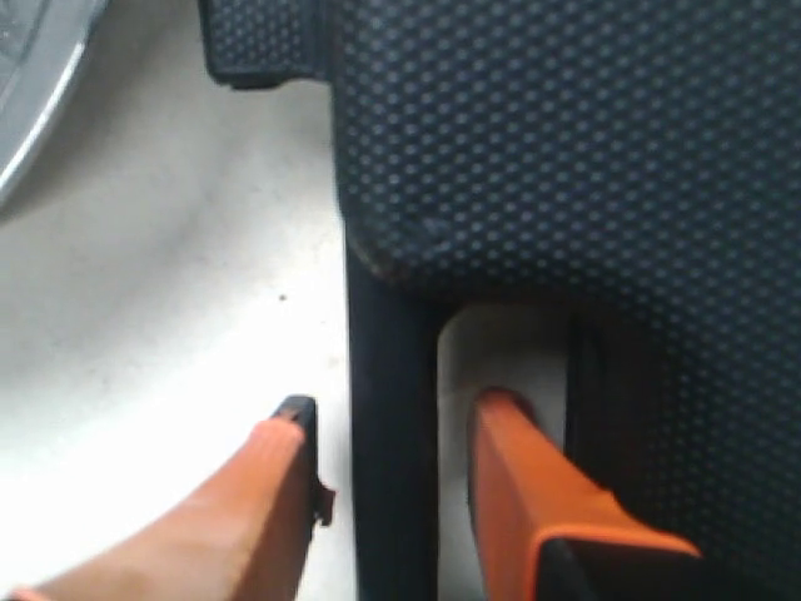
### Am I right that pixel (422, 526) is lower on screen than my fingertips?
yes

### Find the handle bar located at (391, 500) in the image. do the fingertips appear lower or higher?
higher

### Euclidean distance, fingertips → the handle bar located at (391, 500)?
1.2 cm

